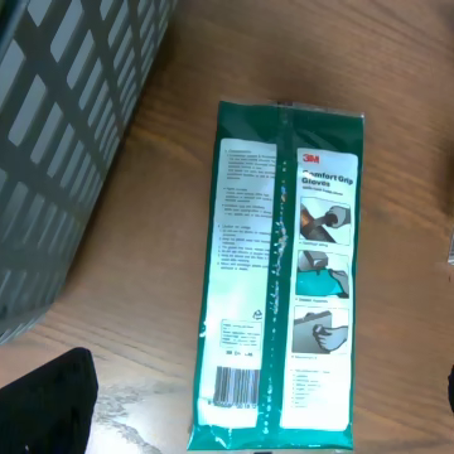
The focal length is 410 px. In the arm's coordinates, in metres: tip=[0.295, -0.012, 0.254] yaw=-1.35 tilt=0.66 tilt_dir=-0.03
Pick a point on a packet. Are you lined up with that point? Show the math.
Packet: at (274, 373)
Where the gripper would land if it went straight down: (210, 323)
Offset right in the picture ~ 0.052 m
Offset up in the picture ~ -0.040 m
Picture right, in the arm's axes = (cos(yaw), sin(yaw)) = (cos(-1.35), sin(-1.35)) = (0.219, -0.976)
Picture up, in the arm's axes = (-sin(yaw), cos(yaw)) = (0.976, 0.219)
Move = offset right * picture right + offset up * picture up = 0.052 * (0.219, -0.976) + (-0.040) * (0.976, 0.219) = (-0.028, -0.060) m
Goal = tip + move = (0.295, -0.012) + (-0.028, -0.060) = (0.267, -0.072) m
Length of the move = sqrt((-0.028)**2 + (-0.060)**2) = 0.066 m
Lined up (within 0.02 m)? 0.066 >= 0.02, so no
